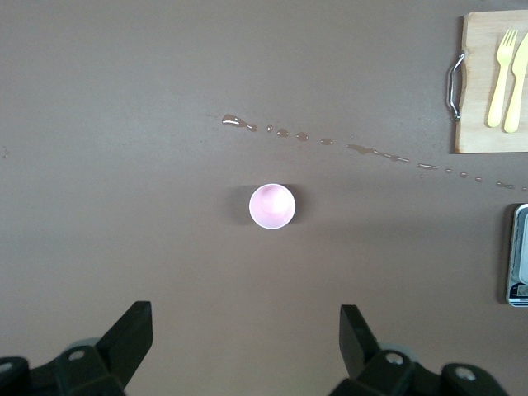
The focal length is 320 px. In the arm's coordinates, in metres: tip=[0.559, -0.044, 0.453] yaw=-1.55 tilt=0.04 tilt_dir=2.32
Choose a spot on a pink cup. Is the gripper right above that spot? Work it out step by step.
Pink cup: pixel (272, 204)
Going straight down, the gripper lands at: (268, 207)
Offset right in the image: about 0.008 m
Offset up in the image: about 0.007 m
Image right, in the arm's axes = (cos(yaw), sin(yaw)) = (cos(-1.55), sin(-1.55)) = (0.021, -1.000)
Image up, in the arm's axes = (-sin(yaw), cos(yaw)) = (1.000, 0.021)
Move = offset right * image right + offset up * image up = 0.008 * (0.021, -1.000) + 0.007 * (1.000, 0.021) = (0.007, -0.008) m
New position = tip + move = (0.559, -0.044) + (0.007, -0.008) = (0.566, -0.052) m
Distance to move = sqrt(0.007^2 + (-0.008)^2) = 0.011 m
Lined up (within 0.02 m)? 0.011 < 0.02, so yes
